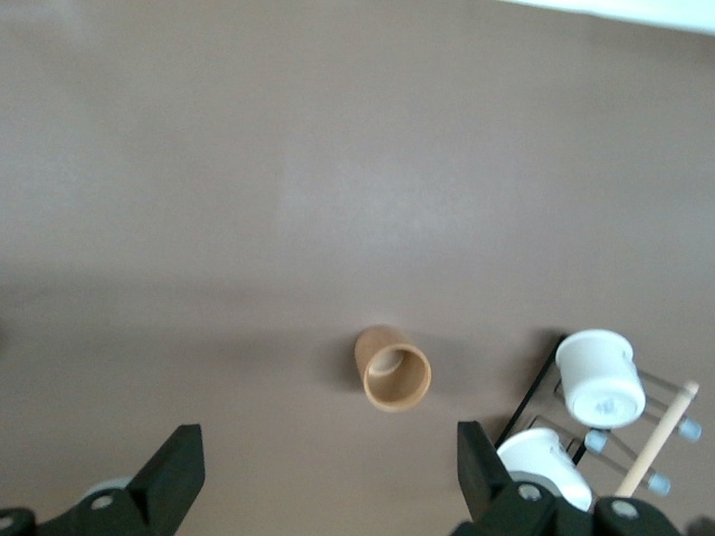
Of the spot at pixel (379, 390) and the spot at pixel (656, 140), the more distant from the viewpoint is the spot at pixel (656, 140).
In this image, the depth of the spot at pixel (194, 325) is roughly 60.4 centimeters.
A straight line from the spot at pixel (379, 390) to the spot at pixel (496, 313) would be 21.9 centimeters long.
The vector from the spot at pixel (43, 50) to the spot at pixel (276, 436) has a length of 60.3 centimeters.
The depth at the spot at pixel (276, 436) is 63.0 centimeters.
In camera coordinates, the spot at pixel (107, 469) has a depth of 61.0 centimeters.
The straight-line distance between the spot at pixel (107, 469) and the spot at pixel (656, 140) is 93.8 centimeters.
